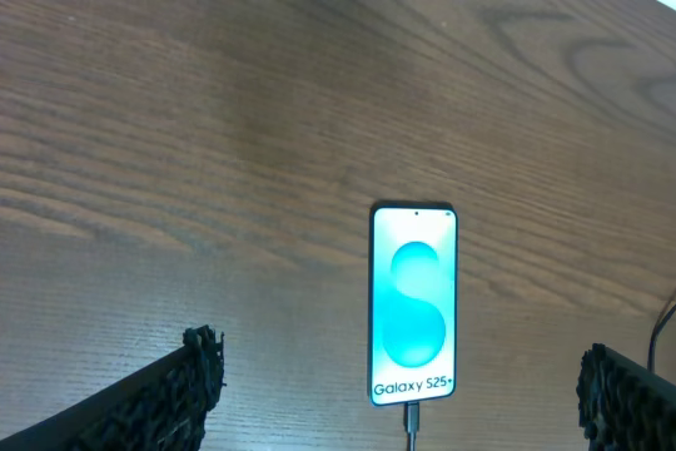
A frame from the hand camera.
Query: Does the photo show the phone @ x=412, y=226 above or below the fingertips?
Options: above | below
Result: above
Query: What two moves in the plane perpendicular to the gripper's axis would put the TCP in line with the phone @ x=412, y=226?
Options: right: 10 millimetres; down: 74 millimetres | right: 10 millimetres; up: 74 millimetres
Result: right: 10 millimetres; down: 74 millimetres
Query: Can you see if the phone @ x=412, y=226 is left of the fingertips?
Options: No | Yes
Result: No
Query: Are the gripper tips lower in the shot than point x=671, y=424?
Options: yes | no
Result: no
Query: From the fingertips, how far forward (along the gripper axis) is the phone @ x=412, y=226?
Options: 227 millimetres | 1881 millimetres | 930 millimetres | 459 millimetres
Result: 227 millimetres
